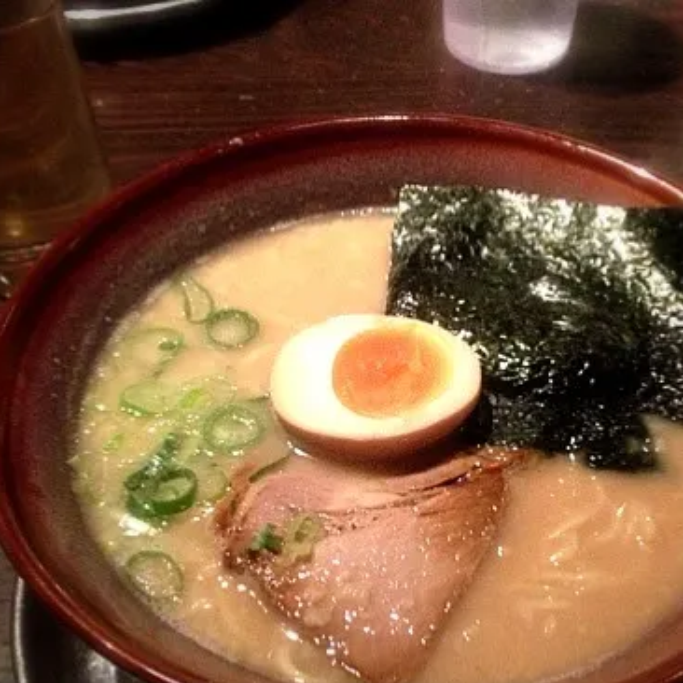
Question: Estimate how far from the lens the soft boiled egg half is.
Answer: The z-distance from the camera to the soft boiled egg half is 44.2 centimeters.

Question: What depth does the camera see the chashu pork slice at?
Answer: The range from the camera to the chashu pork slice is 41.7 centimeters.

Question: Distance of the sliced green onion near (163,495) from the lens?
Answer: From where the picture was taken, the sliced green onion near (163,495) is about 43.4 centimeters away.

Question: Need depth of the surface at (284,655) from the camera.
Answer: Relative to the camera, the surface at (284,655) sits at a depth of 40.8 centimeters.

Question: How far is the surface at (355,635) from where the picture was taken?
Answer: The depth of the surface at (355,635) is 40.5 centimeters.

